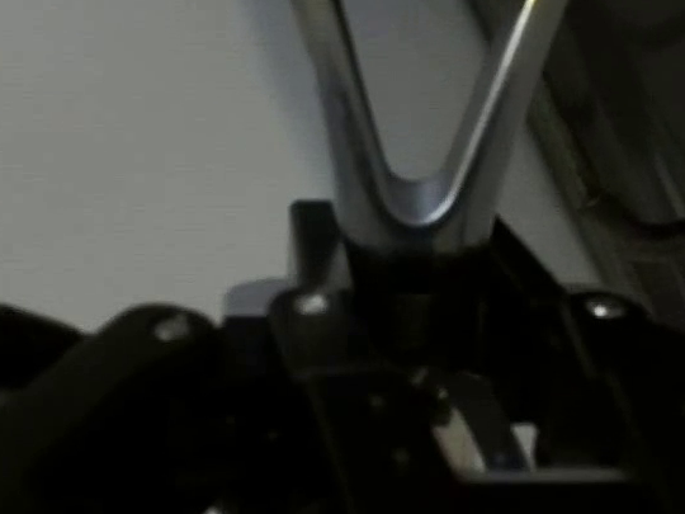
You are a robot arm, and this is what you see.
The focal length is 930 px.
the point at (x=346, y=498) depth value = 8.3 cm
range to the point at (x=272, y=34) = 21.9 cm
the point at (x=104, y=182) minus the point at (x=489, y=140) depth = 10.0 cm
